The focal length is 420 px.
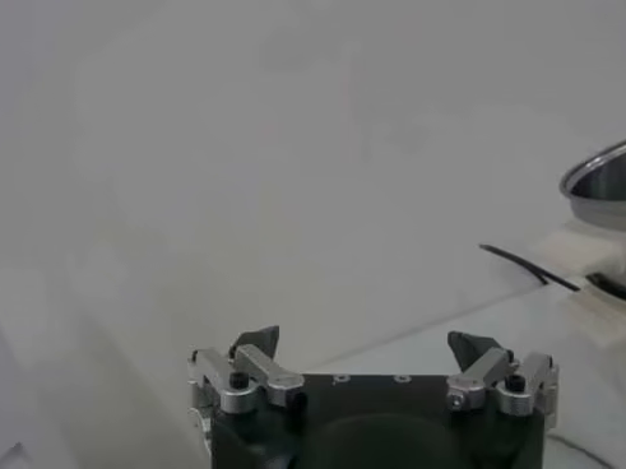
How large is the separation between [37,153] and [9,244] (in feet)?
0.527

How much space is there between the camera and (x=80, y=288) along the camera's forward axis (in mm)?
717

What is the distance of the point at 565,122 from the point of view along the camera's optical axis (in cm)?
59.4

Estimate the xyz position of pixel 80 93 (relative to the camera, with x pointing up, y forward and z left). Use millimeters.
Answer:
(208, 643, 342)

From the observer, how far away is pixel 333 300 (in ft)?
2.234

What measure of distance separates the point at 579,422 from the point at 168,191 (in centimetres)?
60.5

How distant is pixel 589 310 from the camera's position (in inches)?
12.17

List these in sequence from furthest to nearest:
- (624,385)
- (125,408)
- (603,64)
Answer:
(125,408) > (603,64) > (624,385)

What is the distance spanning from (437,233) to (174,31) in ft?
1.603

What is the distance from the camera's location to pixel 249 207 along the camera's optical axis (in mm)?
659

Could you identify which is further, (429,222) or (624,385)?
(429,222)

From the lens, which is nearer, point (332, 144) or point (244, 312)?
point (332, 144)

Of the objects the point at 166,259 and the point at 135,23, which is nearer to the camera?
the point at 135,23

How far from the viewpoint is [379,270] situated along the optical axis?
663mm

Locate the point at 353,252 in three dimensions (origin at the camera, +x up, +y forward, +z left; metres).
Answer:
(-0.029, 0.660, -0.065)

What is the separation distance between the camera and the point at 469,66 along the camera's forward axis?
587 mm

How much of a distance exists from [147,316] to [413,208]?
472mm

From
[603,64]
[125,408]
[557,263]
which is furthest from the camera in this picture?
[125,408]

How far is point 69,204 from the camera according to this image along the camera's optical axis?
68.4cm

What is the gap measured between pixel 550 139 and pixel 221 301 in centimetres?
57.1

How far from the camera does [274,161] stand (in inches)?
25.17

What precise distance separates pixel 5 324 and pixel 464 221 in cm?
78.7

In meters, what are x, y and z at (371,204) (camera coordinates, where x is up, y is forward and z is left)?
(0.046, 0.641, -0.091)
